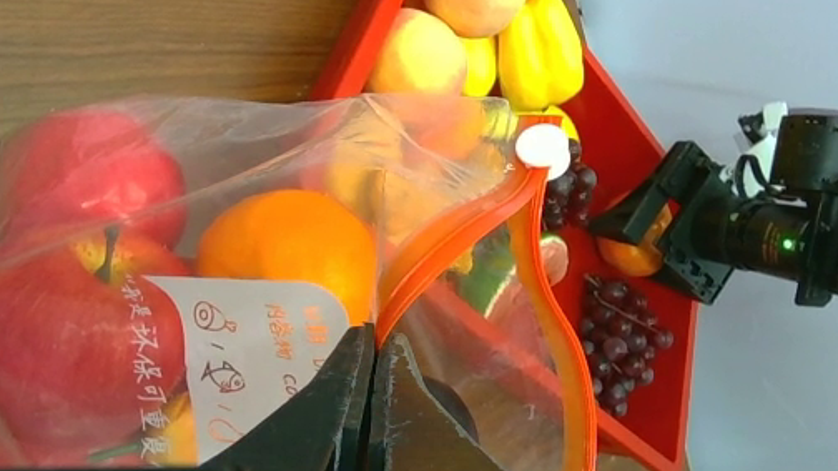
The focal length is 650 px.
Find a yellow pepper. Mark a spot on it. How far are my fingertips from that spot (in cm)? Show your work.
Where the fingertips would meet: at (377, 342), depth ~ 14.8 cm
Yellow pepper: at (541, 47), depth ~ 47.9 cm
Forward = object depth - fingertip depth = 47.9 - 14.8 = 33.1 cm
Right of the fingertips ~ 10.3 cm
Down from the fingertips ~ -16.3 cm
Distance = sqrt(forward**2 + right**2 + down**2) = sqrt(33.1**2 + 10.3**2 + (-16.3)**2) = 38.3 cm
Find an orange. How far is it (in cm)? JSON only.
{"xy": [300, 237], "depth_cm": 25.1}
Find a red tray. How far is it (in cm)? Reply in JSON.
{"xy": [622, 147], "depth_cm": 62.6}
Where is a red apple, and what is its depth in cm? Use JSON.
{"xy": [82, 163], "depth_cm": 26.1}
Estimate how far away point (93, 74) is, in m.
0.339
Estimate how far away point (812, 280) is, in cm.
45.4
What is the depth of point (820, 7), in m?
0.627
